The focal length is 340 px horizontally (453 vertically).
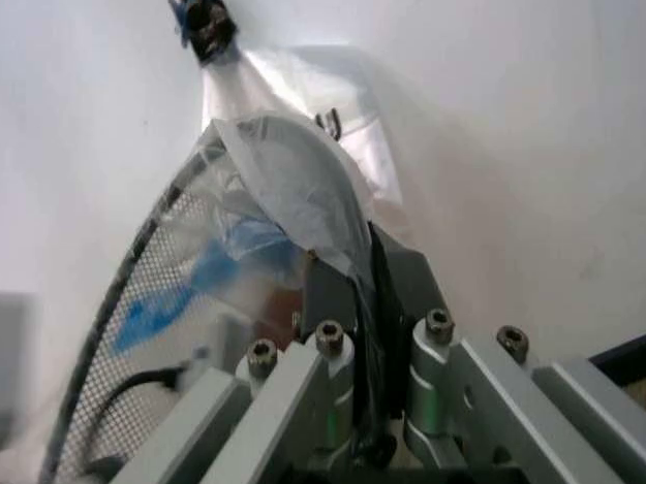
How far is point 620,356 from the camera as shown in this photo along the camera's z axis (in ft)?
1.51

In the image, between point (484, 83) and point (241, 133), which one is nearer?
point (241, 133)

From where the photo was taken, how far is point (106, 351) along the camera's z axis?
211 mm

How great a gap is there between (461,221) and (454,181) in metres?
0.04

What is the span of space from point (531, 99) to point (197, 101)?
0.40 meters

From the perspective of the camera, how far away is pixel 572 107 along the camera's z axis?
385 mm

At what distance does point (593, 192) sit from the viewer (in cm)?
40.8

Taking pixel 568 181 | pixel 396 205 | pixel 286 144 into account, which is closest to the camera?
pixel 286 144

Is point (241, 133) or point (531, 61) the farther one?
point (531, 61)

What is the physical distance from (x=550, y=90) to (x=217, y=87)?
38.4 centimetres

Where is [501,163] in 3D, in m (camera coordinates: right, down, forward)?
(0.218, -0.072, 0.408)

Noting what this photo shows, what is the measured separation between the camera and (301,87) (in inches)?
14.35

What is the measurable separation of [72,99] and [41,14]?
0.08m

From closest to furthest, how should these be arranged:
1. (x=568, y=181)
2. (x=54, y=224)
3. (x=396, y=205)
(x=396, y=205) → (x=568, y=181) → (x=54, y=224)

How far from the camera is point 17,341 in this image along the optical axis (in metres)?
0.56

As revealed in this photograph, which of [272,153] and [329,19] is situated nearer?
[272,153]

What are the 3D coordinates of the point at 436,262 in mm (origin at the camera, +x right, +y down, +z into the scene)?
(153, 21, 451)

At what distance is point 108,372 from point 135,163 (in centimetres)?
30.5

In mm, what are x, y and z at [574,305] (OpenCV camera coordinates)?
(340, 65, 451)

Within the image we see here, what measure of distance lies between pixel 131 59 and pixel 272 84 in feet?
0.62

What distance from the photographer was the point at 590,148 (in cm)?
39.5

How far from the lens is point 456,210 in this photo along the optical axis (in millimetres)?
429

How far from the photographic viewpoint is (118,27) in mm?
405
